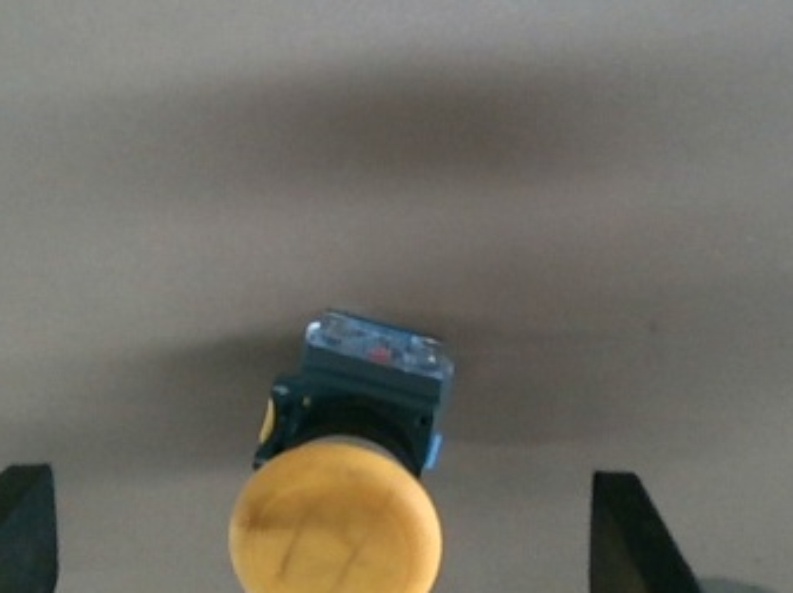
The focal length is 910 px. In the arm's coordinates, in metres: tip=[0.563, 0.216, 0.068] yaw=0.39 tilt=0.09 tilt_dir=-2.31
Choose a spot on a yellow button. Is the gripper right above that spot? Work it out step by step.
Yellow button: at (335, 537)
Spot straight below the gripper: (331, 495)
Gap right in the image: about 0.001 m
Gap up in the image: about -0.008 m
Image right, in the arm's axes = (cos(yaw), sin(yaw)) = (cos(0.39), sin(0.39)) = (0.925, 0.380)
Image up, in the arm's axes = (-sin(yaw), cos(yaw)) = (-0.380, 0.925)
Move = gap right * image right + gap up * image up = 0.001 * (0.925, 0.380) + (-0.008) * (-0.380, 0.925) = (0.004, -0.007) m
Target = tip + move = (0.563, 0.216) + (0.004, -0.007) = (0.567, 0.209) m
Distance to move = sqrt(0.004^2 + (-0.007)^2) = 0.008 m
Lined up (within 0.02 m)? 0.008 < 0.02, so yes
